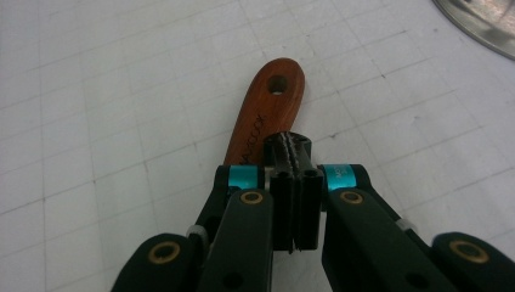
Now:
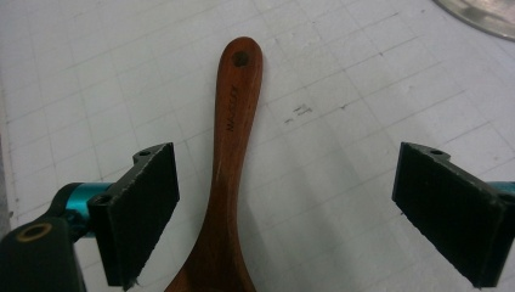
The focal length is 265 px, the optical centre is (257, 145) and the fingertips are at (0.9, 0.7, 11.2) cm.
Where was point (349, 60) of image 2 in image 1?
[345, 80]
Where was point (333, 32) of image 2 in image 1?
[329, 47]
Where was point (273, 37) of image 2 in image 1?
[261, 49]
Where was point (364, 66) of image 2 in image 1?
[363, 89]
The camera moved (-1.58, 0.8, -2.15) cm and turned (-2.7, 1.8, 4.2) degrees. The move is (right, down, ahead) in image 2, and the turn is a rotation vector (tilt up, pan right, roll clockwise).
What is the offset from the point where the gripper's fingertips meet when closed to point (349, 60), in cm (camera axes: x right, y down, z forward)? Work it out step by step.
In image 1: (345, 80)
Lens distortion: small
Without the rotation = (345, 80) rotated by (2.7, -1.8, -4.2) degrees = (332, 61)
Disparity in x = 332 - 349 = -17 px
Pixels from centre = 332 - 257 = 75 px
Depth = (focal length × move right - pixels from centre × move ahead) / disparity = (265 × (-1.58) - 75 × (-2.15)) / (-17) = (-418.7 - (-161.25)) / (-17) = -257.45 / (-17) = 15.1 cm
Right of the camera = (x - centre x) × depth / focal length = (349 - 257) × 15.1 / 265 = 5.2 cm
Down from the camera = (y - centre y) × depth / focal length = (60 - 145) × 15.1 / 265 = -4.8 cm
Offset = (right, down, depth) - fingertips = (5.2, -4.8, 15.1) - (0.9, 0.7, 11.2) = (4.3, -5.5, 3.9) cm
Between the fingers? no
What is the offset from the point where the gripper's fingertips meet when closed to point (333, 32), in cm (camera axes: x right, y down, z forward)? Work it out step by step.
In image 1: (329, 47)
Lens distortion: small
Without the rotation = (329, 47) rotated by (2.7, -1.8, -4.2) degrees = (314, 29)
Disparity in x = 314 - 333 = -19 px
Pixels from centre = 314 - 257 = 57 px
Depth = (focal length × move right - pixels from centre × move ahead) / disparity = (265 × (-1.58) - 57 × (-2.15)) / (-19) = (-418.7 - (-122.55)) / (-19) = -296.15 / (-19) = 15.6 cm
Right of the camera = (x - centre x) × depth / focal length = (333 - 257) × 15.6 / 265 = 4.5 cm
Down from the camera = (y - centre y) × depth / focal length = (32 - 145) × 15.6 / 265 = -6.7 cm
Offset = (right, down, depth) - fingertips = (4.5, -6.7, 15.6) - (0.9, 0.7, 11.2) = (3.6, -7.4, 4.4) cm
Between the fingers? no
